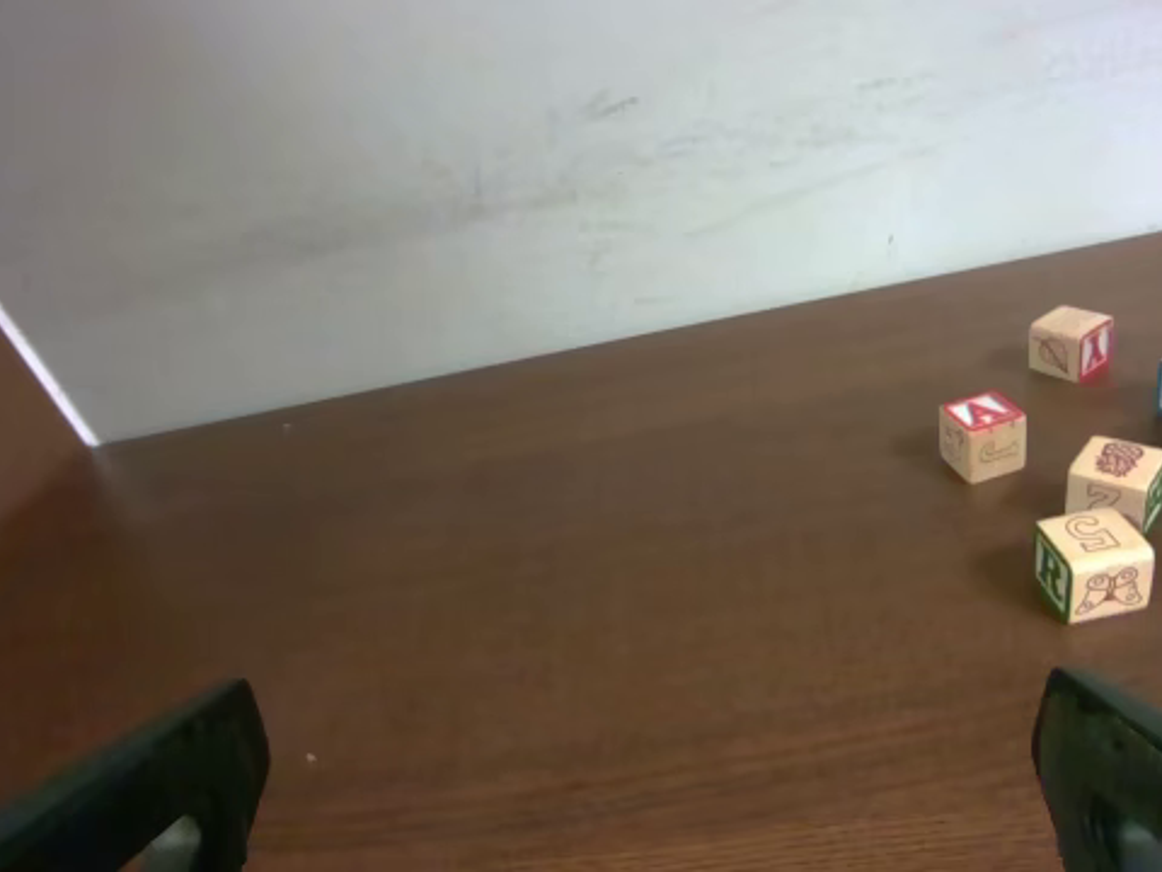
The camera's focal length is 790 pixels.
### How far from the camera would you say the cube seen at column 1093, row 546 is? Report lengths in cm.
29.2 cm.

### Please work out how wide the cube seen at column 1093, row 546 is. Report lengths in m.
0.042 m.

